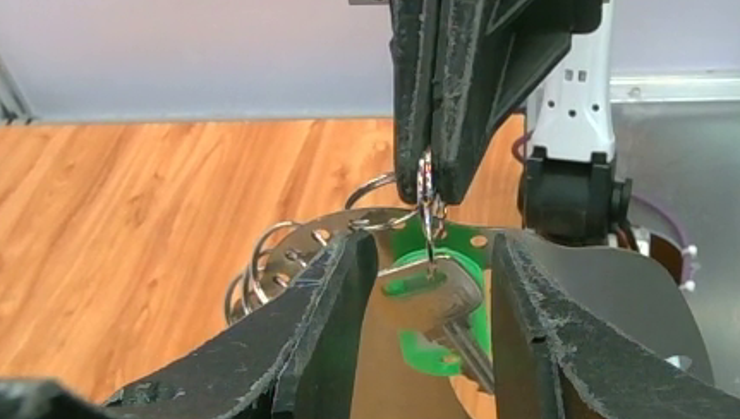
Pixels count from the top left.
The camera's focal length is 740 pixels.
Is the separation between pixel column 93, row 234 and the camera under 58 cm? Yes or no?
No.
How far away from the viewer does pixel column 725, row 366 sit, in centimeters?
59.1 cm.
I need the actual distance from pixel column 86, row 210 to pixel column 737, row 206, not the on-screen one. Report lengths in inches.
27.7 in.
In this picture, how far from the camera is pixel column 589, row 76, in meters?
0.554 m.
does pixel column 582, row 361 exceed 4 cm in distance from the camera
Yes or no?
Yes.
